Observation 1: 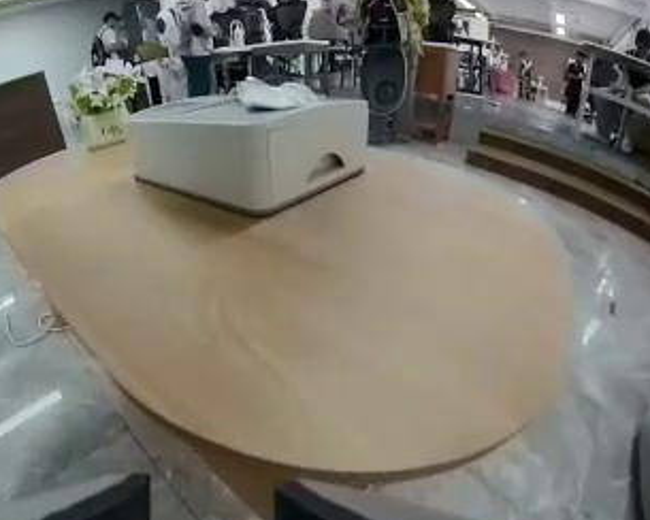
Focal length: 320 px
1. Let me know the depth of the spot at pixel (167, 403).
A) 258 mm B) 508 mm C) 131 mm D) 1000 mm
C) 131 mm
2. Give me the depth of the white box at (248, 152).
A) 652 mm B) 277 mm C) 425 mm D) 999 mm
B) 277 mm
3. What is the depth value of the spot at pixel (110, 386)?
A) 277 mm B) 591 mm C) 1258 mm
B) 591 mm
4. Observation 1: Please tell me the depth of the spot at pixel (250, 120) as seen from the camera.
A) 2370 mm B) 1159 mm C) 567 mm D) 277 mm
D) 277 mm
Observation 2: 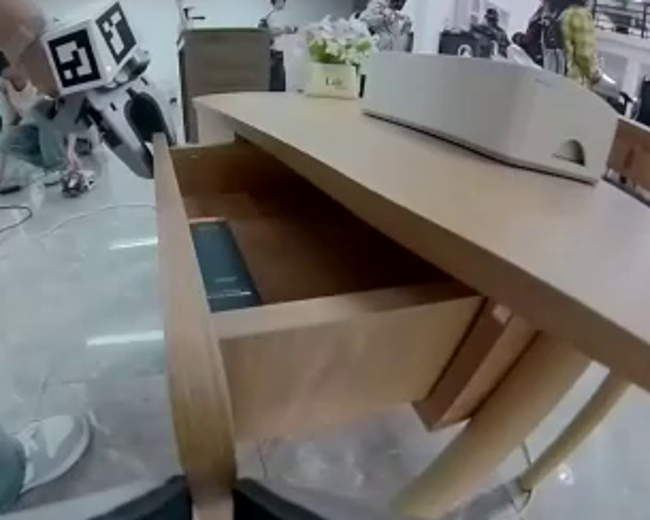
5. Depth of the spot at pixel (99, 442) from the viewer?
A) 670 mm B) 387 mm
B) 387 mm
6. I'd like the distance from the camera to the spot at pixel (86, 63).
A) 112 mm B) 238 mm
B) 238 mm
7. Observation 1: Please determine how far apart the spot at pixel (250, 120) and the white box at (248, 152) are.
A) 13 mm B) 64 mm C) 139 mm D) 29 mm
D) 29 mm
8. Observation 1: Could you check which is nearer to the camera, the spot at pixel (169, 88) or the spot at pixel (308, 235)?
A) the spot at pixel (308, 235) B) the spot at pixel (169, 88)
A) the spot at pixel (308, 235)
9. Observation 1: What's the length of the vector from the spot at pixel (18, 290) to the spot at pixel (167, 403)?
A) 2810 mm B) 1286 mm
B) 1286 mm
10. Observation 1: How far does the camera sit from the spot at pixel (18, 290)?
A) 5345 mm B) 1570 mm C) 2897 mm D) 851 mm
D) 851 mm
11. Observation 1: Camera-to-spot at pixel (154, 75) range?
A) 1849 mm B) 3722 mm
B) 3722 mm
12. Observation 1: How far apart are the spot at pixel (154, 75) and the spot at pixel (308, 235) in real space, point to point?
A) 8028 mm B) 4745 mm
B) 4745 mm
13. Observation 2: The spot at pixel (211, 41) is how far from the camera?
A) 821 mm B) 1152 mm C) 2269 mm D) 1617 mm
D) 1617 mm
